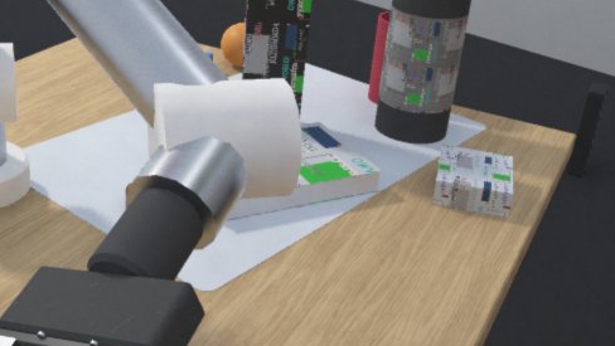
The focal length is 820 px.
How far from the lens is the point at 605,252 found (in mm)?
2264

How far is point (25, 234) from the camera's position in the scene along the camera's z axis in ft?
2.434

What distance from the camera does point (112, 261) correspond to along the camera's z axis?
41.8 cm

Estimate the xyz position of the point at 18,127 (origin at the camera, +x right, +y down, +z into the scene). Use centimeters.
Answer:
(-34.0, -5.3, 93.7)

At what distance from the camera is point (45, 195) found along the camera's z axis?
0.806 m

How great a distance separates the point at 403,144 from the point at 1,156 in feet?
1.531

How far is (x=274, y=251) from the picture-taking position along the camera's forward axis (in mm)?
760

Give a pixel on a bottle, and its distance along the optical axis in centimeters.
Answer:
(429,14), 92.5 centimeters

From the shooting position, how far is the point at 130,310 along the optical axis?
39.6 centimetres

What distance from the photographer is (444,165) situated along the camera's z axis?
889 mm

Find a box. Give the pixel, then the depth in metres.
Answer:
[474, 181], 0.862 metres

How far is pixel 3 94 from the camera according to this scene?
2.383 ft

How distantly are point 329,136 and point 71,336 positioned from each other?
572mm

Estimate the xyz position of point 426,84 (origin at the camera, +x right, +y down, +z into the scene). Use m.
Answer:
(0.136, -0.102, 0.963)

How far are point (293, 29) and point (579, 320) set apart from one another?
1346mm
